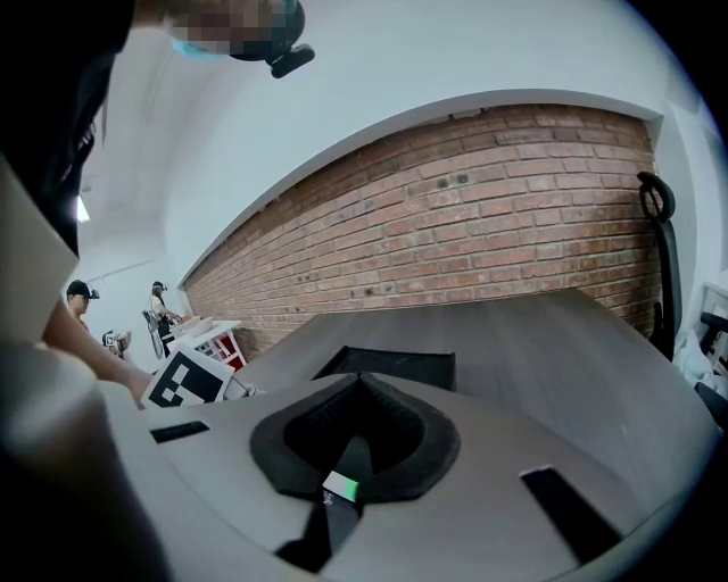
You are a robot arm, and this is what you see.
Need depth of the brick wall at pixel [511, 216] from the camera. 449mm
How much farther from the camera is pixel [232, 188] than pixel [303, 343]? 143mm
between pixel [233, 289] and pixel [369, 237] which is further from camera pixel [233, 289]
Where along the depth axis is pixel [447, 284], counting from the camera? 616mm
Estimate depth: pixel [288, 325]. 1117mm
Find the distance between pixel [278, 239] and the camera. 912mm
Could you tell me how far apart the brick wall at pixel [511, 216] and pixel [232, 188] really are? 1344mm
